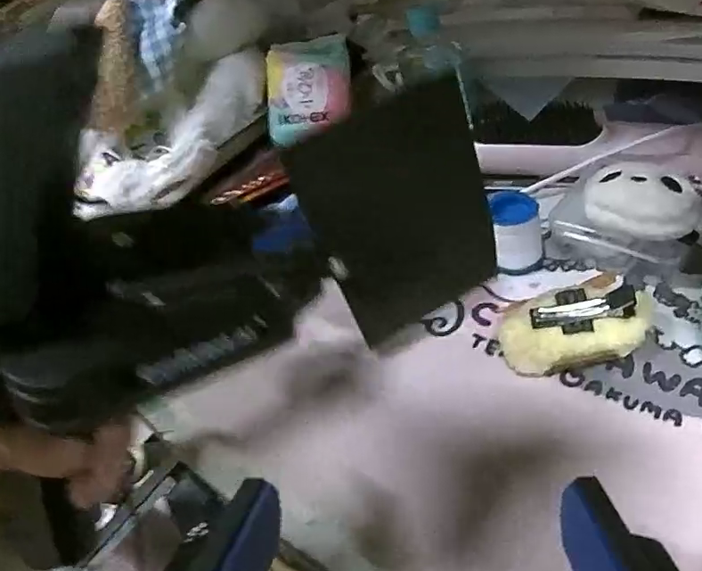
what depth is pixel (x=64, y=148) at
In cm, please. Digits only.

12.5

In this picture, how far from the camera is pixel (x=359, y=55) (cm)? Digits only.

46.2

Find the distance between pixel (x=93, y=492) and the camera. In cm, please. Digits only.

18.4

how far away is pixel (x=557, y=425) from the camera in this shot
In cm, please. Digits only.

20.5

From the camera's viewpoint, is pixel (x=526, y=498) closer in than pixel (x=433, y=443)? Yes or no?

yes

